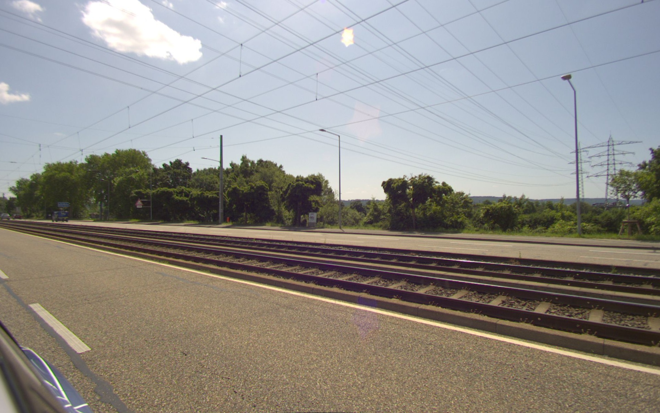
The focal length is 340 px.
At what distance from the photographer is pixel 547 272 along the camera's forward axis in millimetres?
8403

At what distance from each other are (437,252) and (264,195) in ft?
97.8

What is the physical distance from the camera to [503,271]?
8939 millimetres

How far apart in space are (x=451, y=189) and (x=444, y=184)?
0.61 meters

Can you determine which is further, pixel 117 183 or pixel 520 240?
pixel 117 183

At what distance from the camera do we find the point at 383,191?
93.6 ft

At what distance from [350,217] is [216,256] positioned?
33.5 meters

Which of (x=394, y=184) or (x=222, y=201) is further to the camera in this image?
(x=222, y=201)

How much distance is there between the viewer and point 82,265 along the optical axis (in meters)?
9.84

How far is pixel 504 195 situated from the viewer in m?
26.4

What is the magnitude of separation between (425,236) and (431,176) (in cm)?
545

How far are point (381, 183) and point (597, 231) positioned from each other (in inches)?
581

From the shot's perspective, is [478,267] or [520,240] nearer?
[478,267]

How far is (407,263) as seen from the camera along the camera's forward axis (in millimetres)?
10672

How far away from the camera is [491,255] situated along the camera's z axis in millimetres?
11369

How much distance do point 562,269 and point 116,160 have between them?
296ft

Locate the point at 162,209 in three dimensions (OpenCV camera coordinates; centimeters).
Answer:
(-2709, 70, 5737)

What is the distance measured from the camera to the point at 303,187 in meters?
32.5

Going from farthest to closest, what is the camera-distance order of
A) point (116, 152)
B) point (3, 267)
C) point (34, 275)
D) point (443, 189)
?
point (116, 152)
point (443, 189)
point (3, 267)
point (34, 275)

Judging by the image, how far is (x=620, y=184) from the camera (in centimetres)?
1873

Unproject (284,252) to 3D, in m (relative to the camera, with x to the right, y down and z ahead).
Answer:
(-1.49, 1.67, 12.56)

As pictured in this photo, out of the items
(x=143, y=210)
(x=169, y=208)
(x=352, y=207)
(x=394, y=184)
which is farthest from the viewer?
(x=143, y=210)

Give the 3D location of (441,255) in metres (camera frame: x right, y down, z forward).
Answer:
(3.76, 1.58, 11.09)
